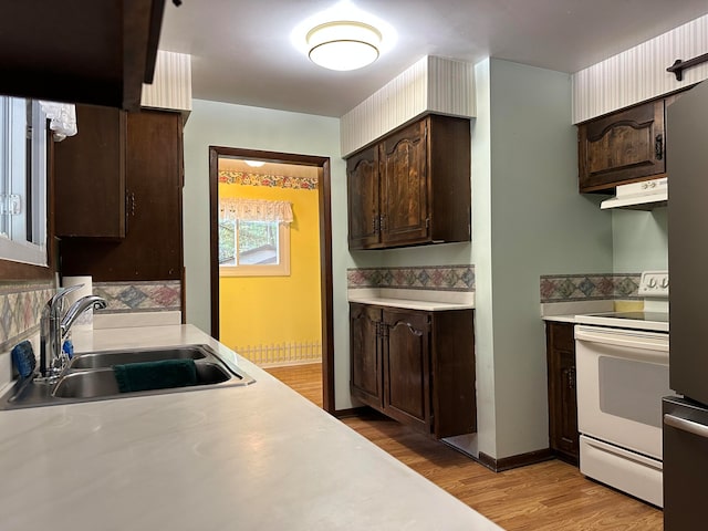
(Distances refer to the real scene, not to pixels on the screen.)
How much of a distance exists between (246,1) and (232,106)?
1405 mm

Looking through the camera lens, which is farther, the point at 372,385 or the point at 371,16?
the point at 372,385

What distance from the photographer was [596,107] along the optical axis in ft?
9.40

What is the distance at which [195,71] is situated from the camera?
9.55 ft

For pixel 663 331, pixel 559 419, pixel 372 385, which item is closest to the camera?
pixel 663 331

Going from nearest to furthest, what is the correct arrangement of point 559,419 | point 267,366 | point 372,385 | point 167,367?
point 167,367 → point 559,419 → point 372,385 → point 267,366

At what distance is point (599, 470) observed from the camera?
249cm

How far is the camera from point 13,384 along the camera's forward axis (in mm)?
1180

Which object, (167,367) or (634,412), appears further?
(634,412)

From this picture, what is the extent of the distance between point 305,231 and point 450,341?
3500mm

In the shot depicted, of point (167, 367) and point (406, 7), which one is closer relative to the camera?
point (167, 367)

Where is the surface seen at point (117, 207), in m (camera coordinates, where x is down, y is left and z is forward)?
(-0.26, 1.06, 2.24)

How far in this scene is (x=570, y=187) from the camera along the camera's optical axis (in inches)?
119

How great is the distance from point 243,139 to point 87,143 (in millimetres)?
1457

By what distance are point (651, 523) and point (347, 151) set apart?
284 centimetres

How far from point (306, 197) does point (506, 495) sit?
14.1ft

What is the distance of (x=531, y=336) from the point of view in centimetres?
288

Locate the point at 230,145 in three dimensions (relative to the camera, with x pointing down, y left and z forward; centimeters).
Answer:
(-83, 86, 348)

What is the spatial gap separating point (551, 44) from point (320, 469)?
265 cm

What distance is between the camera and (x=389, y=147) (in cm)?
325

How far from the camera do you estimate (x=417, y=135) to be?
2969 mm

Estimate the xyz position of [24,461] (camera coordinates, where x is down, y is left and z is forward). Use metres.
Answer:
(0.27, 0.46, 0.70)

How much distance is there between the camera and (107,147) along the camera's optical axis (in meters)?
2.19
